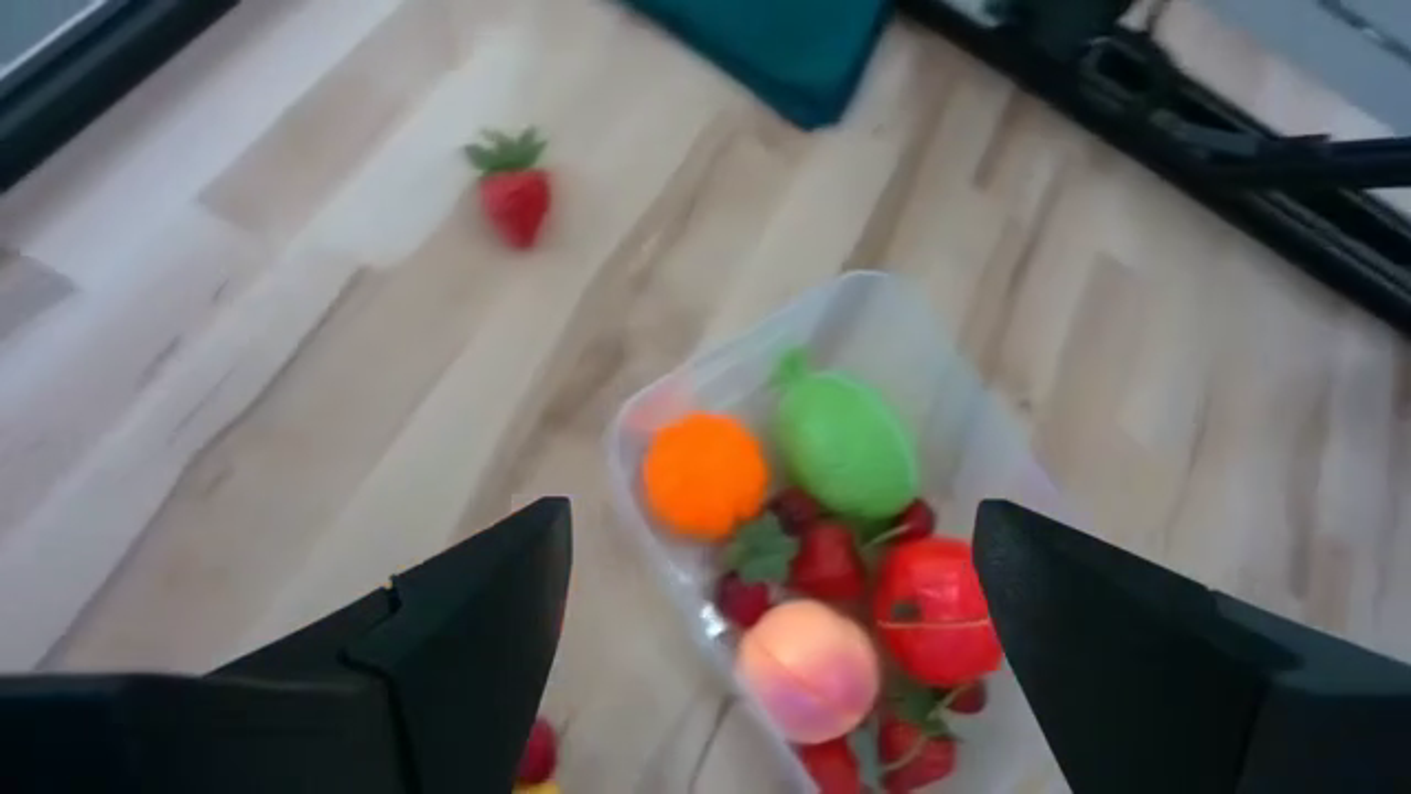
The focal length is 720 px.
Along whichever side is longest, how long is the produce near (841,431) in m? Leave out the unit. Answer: 0.077
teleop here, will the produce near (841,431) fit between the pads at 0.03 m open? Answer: No.
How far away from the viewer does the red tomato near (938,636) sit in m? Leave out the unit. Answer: 0.279
